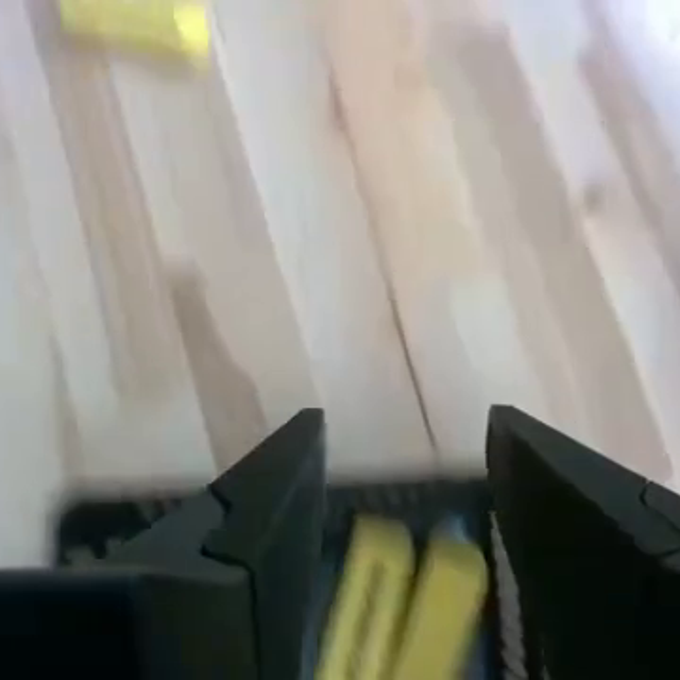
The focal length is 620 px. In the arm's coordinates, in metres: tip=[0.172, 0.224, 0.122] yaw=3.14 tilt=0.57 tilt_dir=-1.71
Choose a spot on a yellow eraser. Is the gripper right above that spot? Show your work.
Yellow eraser: pixel (373, 592)
Where the gripper would land: (357, 451)
Offset right in the image ≈ 0.005 m
Offset up in the image ≈ -0.051 m
Image right, in the arm's axes = (cos(yaw), sin(yaw)) = (cos(3.14), sin(3.14)) = (-1.000, 0.002)
Image up, in the arm's axes = (-sin(yaw), cos(yaw)) = (-0.002, -1.000)
Move = offset right · image right + offset up · image up = 0.005 · (-1.000, 0.002) + (-0.051) · (-0.002, -1.000) = (-0.005, 0.051) m
Goal = tip + move = (0.172, 0.224) + (-0.005, 0.051) = (0.167, 0.275) m
Distance to move = √((-0.005)² + 0.051²) = 0.051 m
Lined up (within 0.02 m)? 0.051 ≥ 0.02, so no
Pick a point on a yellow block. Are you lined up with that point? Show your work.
Yellow block: pixel (452, 578)
Where the gripper would land: (357, 451)
Offset right in the image ≈ 0.033 m
Offset up in the image ≈ -0.046 m
Image right, in the arm's axes = (cos(yaw), sin(yaw)) = (cos(3.14), sin(3.14)) = (-1.000, 0.002)
Image up, in the arm's axes = (-sin(yaw), cos(yaw)) = (-0.002, -1.000)
Move = offset right · image right + offset up · image up = 0.033 · (-1.000, 0.002) + (-0.046) · (-0.002, -1.000) = (-0.033, 0.046) m
Goal = tip + move = (0.172, 0.224) + (-0.033, 0.046) = (0.139, 0.270) m
Distance to move = √((-0.033)² + 0.046²) = 0.057 m
Lined up (within 0.02 m)? 0.057 ≥ 0.02, so no
